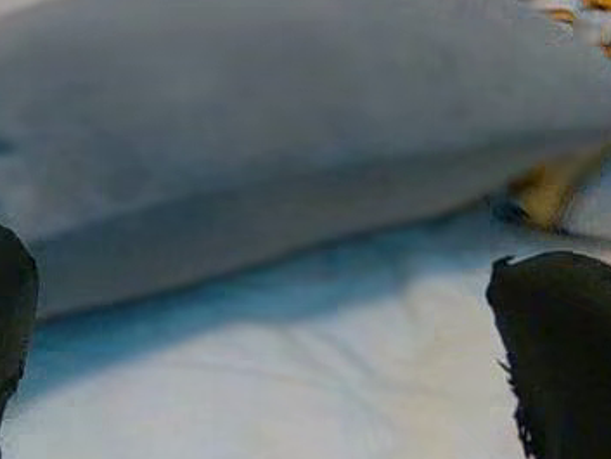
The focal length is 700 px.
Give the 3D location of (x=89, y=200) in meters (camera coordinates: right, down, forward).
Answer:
(-0.088, -0.012, 0.278)

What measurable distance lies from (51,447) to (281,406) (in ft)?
0.357

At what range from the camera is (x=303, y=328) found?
14.91 inches

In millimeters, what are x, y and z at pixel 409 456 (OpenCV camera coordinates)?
(45, 101, 324)

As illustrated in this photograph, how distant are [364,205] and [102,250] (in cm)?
12.4

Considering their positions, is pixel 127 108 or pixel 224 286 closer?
pixel 127 108

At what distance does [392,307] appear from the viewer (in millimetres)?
393

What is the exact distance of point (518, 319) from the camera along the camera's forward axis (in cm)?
10.3

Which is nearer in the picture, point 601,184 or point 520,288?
point 520,288

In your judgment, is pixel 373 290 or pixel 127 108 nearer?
pixel 127 108

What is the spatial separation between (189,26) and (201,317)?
0.154m

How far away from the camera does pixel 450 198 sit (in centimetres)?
36.2

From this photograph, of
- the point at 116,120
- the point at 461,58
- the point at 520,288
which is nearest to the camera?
the point at 520,288

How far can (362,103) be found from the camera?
316mm

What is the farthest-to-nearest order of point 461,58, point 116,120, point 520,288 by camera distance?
point 461,58, point 116,120, point 520,288

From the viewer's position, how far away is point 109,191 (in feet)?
0.919

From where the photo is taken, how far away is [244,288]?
0.399m

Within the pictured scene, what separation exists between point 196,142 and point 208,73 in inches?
1.31

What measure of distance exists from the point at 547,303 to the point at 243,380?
0.270 metres

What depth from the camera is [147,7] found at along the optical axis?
0.329 metres

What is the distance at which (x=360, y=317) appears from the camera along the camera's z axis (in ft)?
1.267

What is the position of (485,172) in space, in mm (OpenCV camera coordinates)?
(86, -28, 353)

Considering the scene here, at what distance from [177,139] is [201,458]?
14.3cm
